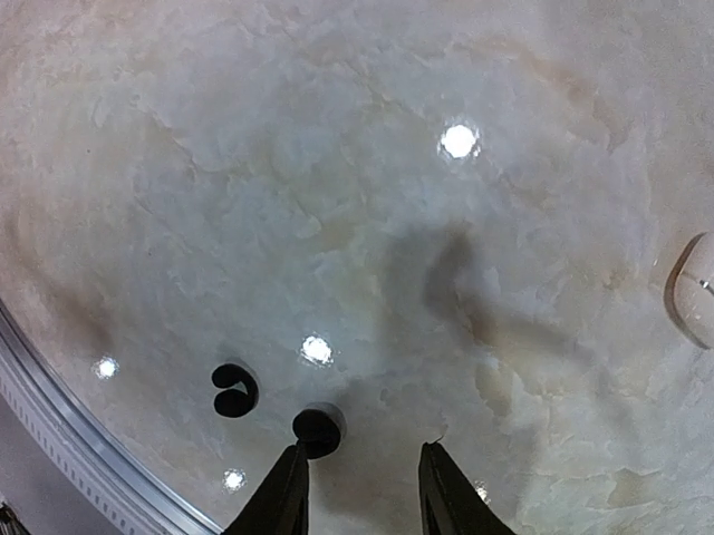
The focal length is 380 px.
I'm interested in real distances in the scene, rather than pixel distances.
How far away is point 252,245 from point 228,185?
1.22 inches

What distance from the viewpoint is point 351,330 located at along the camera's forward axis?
0.542 feet

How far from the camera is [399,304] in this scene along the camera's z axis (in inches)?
6.26

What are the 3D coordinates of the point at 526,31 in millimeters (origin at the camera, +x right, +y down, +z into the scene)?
(71, -99, 129)

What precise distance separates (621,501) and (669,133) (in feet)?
0.624

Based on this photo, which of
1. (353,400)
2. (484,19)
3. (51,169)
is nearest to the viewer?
(484,19)

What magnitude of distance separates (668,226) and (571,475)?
12.9cm

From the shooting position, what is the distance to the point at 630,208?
0.130 metres

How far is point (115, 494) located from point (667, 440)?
392 millimetres

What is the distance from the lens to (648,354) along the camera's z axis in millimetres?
136

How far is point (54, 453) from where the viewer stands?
0.253 m

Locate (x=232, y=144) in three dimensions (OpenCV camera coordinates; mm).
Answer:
(-59, -57, 165)

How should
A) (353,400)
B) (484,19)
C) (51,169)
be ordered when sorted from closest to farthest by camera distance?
1. (484,19)
2. (353,400)
3. (51,169)

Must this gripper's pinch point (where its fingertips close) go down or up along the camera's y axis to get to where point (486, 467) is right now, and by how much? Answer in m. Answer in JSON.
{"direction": "down", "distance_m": 0.046}

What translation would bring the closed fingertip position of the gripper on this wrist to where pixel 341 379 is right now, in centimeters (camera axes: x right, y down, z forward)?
(-0.9, 0.0, 7.7)

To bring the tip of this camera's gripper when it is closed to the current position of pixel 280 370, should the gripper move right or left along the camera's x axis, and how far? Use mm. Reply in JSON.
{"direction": "left", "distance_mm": 39}

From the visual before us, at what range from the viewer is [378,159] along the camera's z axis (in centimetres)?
15.2

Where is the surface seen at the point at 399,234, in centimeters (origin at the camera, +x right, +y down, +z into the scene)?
(1.7, -1.3, 15.4)

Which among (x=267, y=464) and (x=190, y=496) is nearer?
(x=267, y=464)

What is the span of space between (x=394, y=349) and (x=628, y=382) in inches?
4.46

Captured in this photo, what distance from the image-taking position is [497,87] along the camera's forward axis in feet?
0.446

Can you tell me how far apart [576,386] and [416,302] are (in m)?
0.084

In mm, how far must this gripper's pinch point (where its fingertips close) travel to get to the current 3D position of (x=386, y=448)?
87

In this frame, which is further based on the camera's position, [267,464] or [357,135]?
[267,464]

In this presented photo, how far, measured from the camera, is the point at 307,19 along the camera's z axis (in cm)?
14.8

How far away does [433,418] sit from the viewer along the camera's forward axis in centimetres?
16.3

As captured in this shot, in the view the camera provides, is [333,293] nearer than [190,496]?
Yes
